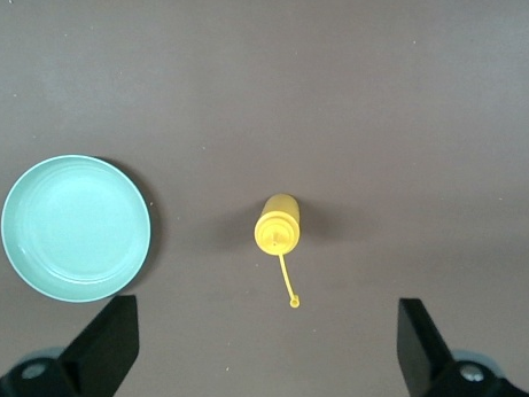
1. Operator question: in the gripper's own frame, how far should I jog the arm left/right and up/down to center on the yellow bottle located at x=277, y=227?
11 millimetres left, 58 millimetres down.
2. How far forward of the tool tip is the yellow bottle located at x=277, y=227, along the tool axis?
290 millimetres forward.
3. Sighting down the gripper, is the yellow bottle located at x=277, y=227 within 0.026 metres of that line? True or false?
false
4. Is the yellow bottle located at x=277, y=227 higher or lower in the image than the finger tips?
Higher.
